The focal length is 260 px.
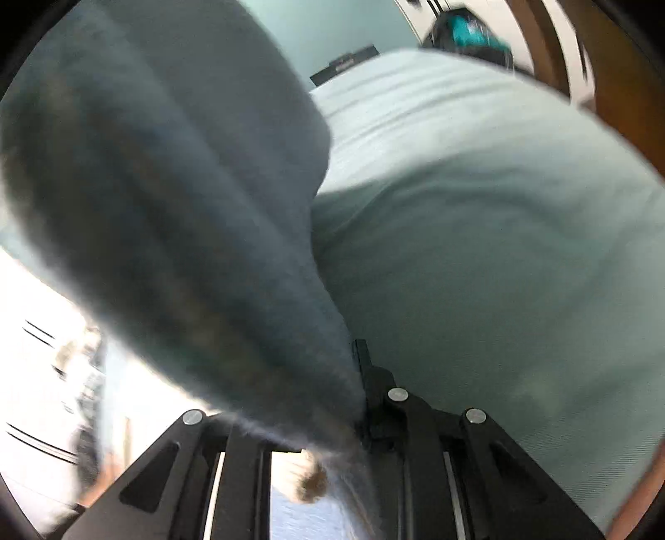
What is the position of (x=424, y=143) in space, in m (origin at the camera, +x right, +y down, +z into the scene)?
(0.094, -0.140, 0.217)

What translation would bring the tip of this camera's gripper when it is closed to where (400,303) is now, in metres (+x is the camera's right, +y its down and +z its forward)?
(0.045, -0.023, 0.035)

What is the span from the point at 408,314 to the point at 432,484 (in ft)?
0.397

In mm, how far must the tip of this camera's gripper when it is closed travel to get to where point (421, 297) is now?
70

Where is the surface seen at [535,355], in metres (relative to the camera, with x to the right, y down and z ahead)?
(0.113, 0.040, 0.104)

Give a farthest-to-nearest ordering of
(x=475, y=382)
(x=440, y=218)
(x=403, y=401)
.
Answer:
(x=440, y=218) > (x=475, y=382) > (x=403, y=401)

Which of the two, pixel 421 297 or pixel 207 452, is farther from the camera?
pixel 421 297

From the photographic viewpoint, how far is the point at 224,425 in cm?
6.8

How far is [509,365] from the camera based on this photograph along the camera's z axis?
0.363ft

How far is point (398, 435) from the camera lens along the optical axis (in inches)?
2.73

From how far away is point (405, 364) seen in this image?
0.473 ft

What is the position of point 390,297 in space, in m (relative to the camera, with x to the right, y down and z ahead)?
(0.041, 0.010, 0.170)

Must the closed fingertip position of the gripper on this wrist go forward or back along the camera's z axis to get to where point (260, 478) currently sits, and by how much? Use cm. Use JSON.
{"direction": "back", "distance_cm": 8.2}

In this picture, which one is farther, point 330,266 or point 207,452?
point 330,266

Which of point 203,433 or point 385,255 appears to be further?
point 385,255

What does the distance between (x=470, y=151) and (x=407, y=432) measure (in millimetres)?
227

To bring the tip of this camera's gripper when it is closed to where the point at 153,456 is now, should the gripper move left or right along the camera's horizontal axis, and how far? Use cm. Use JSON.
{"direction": "left", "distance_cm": 5.1}

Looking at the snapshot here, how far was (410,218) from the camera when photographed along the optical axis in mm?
190

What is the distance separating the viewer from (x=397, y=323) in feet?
0.521

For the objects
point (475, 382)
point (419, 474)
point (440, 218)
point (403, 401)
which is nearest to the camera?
point (419, 474)

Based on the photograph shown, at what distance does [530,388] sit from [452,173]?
17.4 cm

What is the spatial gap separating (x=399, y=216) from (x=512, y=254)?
94mm

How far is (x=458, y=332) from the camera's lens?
13.6 cm

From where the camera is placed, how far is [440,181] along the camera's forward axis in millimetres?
189

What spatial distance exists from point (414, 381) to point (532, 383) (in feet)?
0.234

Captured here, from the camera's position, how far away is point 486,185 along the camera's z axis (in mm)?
163

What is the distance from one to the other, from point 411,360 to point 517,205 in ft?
0.442
